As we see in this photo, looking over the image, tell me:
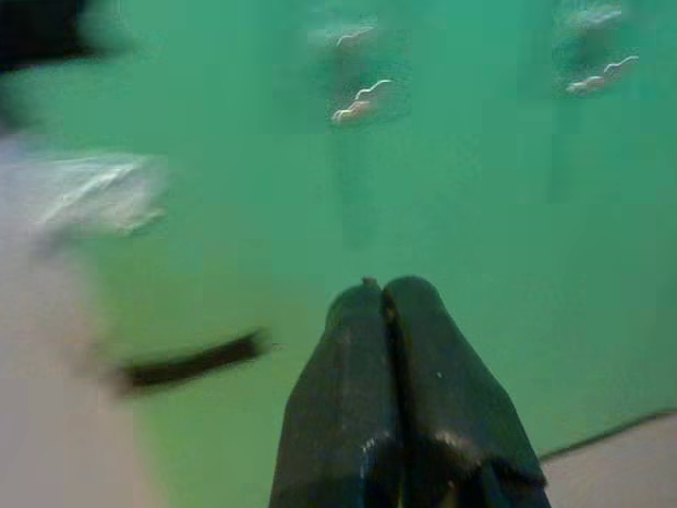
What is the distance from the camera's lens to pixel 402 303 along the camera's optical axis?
0.266ft

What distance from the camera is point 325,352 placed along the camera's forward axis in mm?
72

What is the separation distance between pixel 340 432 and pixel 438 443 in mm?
13

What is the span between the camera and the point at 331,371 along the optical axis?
2.61 inches

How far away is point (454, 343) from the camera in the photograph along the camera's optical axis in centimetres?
6.9

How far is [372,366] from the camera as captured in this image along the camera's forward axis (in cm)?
6.6

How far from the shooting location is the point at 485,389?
2.48 inches

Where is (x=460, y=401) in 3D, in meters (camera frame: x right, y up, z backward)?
(0.017, -0.020, -0.060)

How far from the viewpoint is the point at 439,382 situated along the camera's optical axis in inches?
2.48

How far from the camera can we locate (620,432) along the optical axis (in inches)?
14.07

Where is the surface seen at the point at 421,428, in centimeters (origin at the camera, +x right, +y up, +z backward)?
(1.1, -2.4, -6.0)

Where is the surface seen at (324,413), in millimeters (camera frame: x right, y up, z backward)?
(-2, -22, -61)

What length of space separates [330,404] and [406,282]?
0.03 meters

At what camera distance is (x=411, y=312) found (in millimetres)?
78
